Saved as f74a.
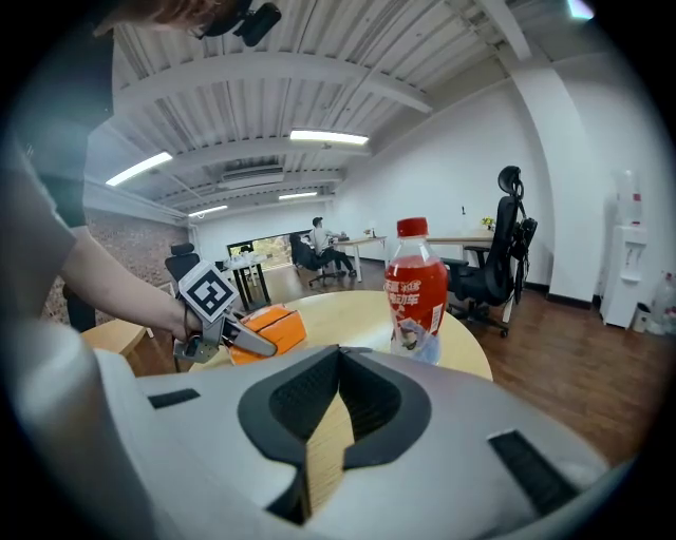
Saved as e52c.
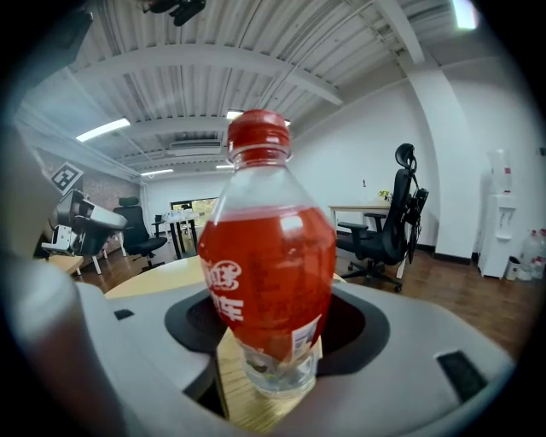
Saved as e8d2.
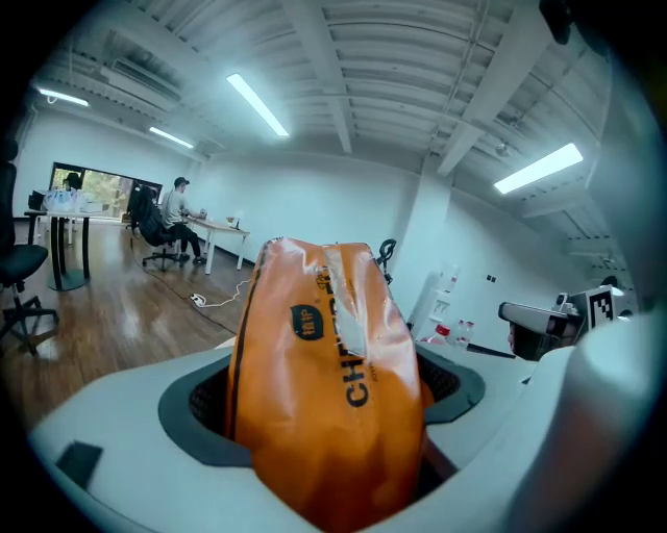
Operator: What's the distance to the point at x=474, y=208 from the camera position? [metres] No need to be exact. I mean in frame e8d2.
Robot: The depth is 2.0 metres.
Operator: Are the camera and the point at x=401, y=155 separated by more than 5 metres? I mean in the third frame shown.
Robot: No
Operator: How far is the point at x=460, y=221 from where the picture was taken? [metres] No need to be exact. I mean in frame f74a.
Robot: Approximately 1.9 metres.
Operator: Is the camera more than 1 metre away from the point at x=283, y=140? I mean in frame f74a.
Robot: Yes
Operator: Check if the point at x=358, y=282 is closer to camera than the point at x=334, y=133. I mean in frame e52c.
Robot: Yes
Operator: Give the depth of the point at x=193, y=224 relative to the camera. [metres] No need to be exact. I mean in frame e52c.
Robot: I'd estimate 2.2 metres.
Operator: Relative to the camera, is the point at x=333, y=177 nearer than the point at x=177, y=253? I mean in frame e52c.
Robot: No
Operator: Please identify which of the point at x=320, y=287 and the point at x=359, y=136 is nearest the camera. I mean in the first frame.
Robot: The nearer one is the point at x=359, y=136.
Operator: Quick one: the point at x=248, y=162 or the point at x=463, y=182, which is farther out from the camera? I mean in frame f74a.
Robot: It would be the point at x=248, y=162.
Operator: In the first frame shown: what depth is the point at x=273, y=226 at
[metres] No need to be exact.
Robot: 4.8 metres.
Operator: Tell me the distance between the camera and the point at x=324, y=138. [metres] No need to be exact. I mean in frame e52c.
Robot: Roughly 2.4 metres from the viewpoint.
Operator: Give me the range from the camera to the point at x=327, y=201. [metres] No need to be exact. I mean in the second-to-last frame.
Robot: It's 2.7 metres away.
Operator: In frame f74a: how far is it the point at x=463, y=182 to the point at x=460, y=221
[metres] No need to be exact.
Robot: About 0.6 metres apart.
